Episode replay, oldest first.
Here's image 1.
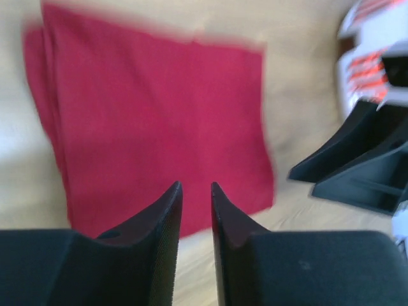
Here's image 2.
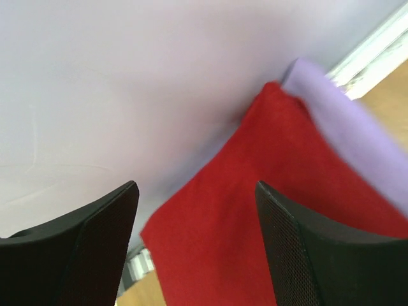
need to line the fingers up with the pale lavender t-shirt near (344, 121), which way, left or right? right
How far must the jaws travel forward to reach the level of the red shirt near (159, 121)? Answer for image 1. approximately 11.5 centimetres
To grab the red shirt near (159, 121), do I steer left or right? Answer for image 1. left
